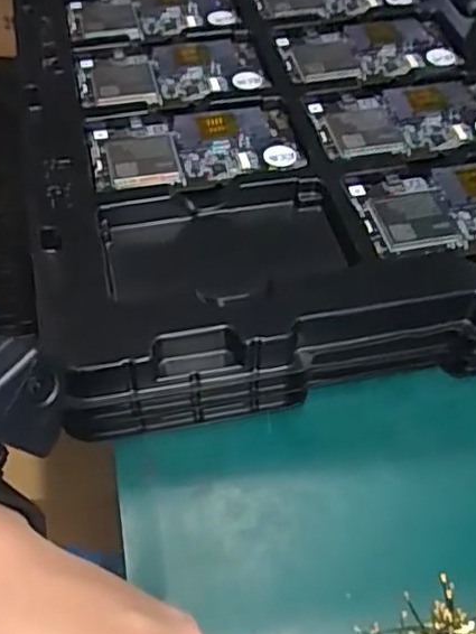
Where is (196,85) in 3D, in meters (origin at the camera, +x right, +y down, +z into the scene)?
(-0.028, -0.155, 0.465)

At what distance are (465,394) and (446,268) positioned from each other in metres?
0.07

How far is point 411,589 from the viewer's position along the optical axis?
0.930 ft

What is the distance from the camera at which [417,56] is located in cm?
49.3

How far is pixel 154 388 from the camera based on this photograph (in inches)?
12.41

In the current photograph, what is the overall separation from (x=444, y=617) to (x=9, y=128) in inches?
34.48

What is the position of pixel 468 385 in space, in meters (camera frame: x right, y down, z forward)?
(0.126, 0.038, 0.359)

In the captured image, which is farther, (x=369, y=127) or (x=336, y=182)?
(x=369, y=127)

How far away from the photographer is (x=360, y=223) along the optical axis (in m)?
0.39

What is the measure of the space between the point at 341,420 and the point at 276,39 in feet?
1.00

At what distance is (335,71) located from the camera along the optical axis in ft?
1.57

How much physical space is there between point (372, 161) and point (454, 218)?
6.3 centimetres

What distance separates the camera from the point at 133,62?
487mm

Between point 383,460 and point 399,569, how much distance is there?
5.6 centimetres

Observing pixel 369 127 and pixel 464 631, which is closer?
pixel 464 631

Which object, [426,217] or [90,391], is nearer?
[90,391]

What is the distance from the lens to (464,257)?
1.203 feet

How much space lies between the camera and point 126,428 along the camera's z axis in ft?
1.08

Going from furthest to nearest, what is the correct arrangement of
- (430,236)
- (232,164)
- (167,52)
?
1. (167,52)
2. (232,164)
3. (430,236)

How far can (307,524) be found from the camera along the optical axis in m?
0.30

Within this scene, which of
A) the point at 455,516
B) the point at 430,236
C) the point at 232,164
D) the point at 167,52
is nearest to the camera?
the point at 455,516

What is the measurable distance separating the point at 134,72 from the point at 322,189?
17.4 centimetres

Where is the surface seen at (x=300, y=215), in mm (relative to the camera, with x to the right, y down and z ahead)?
(38, -60, 407)
